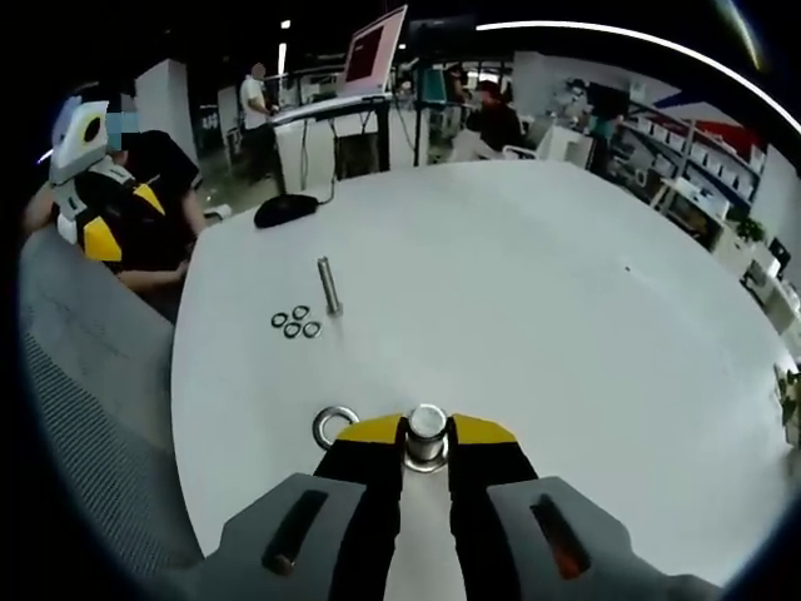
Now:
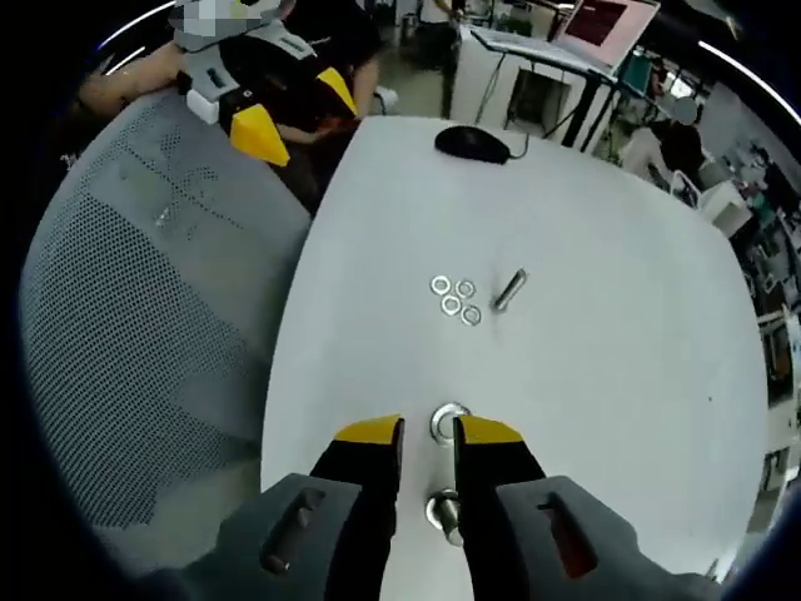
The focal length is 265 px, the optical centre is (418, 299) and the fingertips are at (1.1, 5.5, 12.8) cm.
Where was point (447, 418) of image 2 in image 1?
[331, 423]
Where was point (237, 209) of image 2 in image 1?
[119, 338]
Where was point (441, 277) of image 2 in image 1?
[278, 313]
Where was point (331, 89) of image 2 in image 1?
[145, 201]
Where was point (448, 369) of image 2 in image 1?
[308, 382]
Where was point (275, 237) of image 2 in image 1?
[151, 352]
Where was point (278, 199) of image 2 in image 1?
[147, 320]
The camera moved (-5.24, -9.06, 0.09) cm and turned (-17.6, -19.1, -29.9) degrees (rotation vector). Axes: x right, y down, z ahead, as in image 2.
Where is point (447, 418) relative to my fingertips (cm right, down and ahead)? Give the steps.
Match in image 1: (331, 423)
Lens distortion: large, but it mostly cancels out here
With the camera's turn undone = (331, 423) rotated by (17.6, 19.1, 29.9) degrees = (398, 302)
Shift in y = 302 − 418 = -116 px
Pixels from centre = 302 − 299 = 3 px
Depth = (focal length × move down − pixels from centre × move ahead) ÷ shift = (265 × (-9.06) − 3 × 0.09) ÷ (-116) = (-2400.9 − 0.27) ÷ (-116) = -2401.17 ÷ (-116) = 20.7 cm
Right of the camera ≈ 2.5 cm
Down from the camera ≈ 10.0 cm
From the fingertips = (right, down, depth) − fingertips = (2.5, 10.0, 20.7) − (1.1, 5.5, 12.8) = (1.4, 4.5, 7.9) cm
Between the fingers? no
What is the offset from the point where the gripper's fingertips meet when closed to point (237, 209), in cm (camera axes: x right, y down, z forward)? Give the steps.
Match in image 1: (119, 338)
Lens distortion: too large to triangulate
Depth ≈ 19.4 cm
Right of the camera ≈ -17.0 cm
Down from the camera ≈ -8.4 cm
From the fingertips = (right, down, depth) − fingertips = (-17.0, -8.4, 19.4) − (1.1, 5.5, 12.8) = (-18.1, -13.9, 6.6) cm
Between the fingers? no
